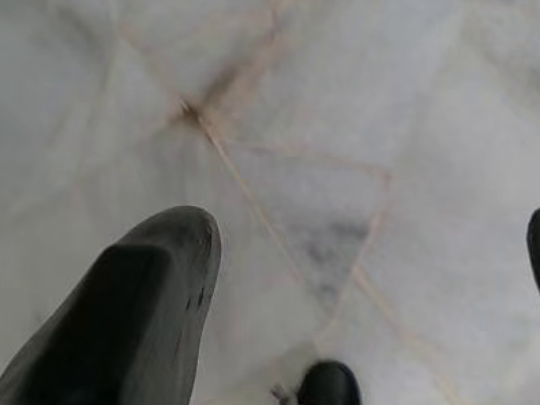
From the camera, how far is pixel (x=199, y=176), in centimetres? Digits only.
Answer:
67.9
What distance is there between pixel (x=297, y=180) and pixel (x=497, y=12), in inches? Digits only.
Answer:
12.1
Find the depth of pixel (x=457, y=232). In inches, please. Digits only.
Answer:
24.3
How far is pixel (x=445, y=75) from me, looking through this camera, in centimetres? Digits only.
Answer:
64.0
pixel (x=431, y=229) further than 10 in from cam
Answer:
Yep
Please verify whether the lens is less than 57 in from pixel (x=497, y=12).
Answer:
Yep
